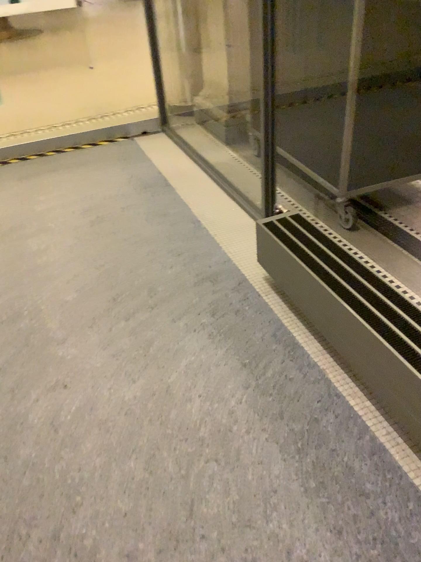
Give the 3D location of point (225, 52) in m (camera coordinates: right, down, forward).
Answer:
(0.12, -1.62, 3.38)

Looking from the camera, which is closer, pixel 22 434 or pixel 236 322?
pixel 22 434

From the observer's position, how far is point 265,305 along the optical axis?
6.38 ft

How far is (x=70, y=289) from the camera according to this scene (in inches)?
85.1

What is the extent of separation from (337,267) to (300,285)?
0.15 m

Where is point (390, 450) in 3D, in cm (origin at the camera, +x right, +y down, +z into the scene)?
(52, 51, 134)

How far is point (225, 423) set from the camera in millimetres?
1482

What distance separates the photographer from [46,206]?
2.94m

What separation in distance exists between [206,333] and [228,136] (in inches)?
86.4

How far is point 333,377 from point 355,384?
8cm

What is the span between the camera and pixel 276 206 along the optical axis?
2.55 meters

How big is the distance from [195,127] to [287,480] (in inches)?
129

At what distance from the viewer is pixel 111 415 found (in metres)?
1.55

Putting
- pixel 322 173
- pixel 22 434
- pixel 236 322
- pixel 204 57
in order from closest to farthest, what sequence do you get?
pixel 22 434 < pixel 236 322 < pixel 322 173 < pixel 204 57

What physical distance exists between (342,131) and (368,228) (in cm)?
57

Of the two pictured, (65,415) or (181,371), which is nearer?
(65,415)

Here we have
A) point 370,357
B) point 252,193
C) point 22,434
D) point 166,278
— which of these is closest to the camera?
point 370,357

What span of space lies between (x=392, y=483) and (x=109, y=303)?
1.31 m

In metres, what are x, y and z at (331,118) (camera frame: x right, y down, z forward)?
(0.59, -0.76, 2.26)

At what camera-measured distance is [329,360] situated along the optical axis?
5.44 ft

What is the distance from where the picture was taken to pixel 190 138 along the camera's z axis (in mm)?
3756

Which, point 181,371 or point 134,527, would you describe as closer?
point 134,527

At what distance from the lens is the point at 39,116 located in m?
4.70
